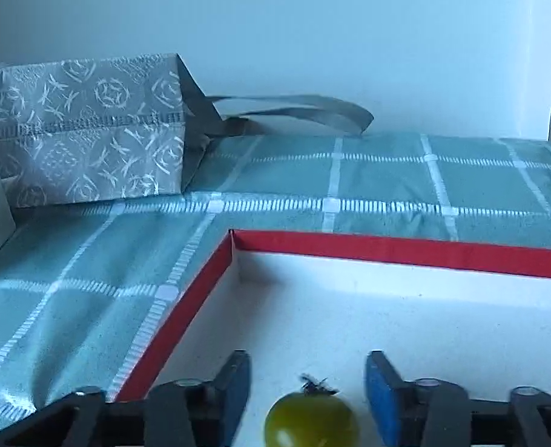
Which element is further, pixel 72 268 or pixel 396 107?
pixel 396 107

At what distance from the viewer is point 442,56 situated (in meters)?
0.56

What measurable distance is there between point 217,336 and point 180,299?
3.1 cm

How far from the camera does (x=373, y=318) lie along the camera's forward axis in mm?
229

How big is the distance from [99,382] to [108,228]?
0.16 meters

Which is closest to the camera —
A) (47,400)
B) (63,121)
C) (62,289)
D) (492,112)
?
(47,400)

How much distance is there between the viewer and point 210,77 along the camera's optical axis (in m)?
0.63

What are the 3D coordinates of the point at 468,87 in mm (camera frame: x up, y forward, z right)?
(194, 573, 265)

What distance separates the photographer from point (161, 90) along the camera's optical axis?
1.141 feet

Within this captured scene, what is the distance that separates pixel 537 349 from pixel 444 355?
5.0 cm

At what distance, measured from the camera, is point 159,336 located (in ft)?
0.63

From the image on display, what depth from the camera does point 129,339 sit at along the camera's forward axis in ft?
0.76

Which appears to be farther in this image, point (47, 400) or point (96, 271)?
point (96, 271)

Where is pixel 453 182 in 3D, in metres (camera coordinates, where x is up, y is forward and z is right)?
(0.036, 0.364, 0.150)

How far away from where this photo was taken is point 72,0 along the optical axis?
1.944ft

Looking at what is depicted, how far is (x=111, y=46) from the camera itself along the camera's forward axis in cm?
62.4

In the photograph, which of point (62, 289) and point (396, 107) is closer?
point (62, 289)

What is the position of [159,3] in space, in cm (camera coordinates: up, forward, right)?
(31.7, 58.5, -17.0)

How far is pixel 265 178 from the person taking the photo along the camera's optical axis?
0.39m

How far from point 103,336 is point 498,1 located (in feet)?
1.96

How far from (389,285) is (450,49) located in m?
0.45

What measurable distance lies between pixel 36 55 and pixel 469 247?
0.72 meters

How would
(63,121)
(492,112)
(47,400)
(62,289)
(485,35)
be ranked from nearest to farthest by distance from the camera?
1. (47,400)
2. (62,289)
3. (63,121)
4. (485,35)
5. (492,112)
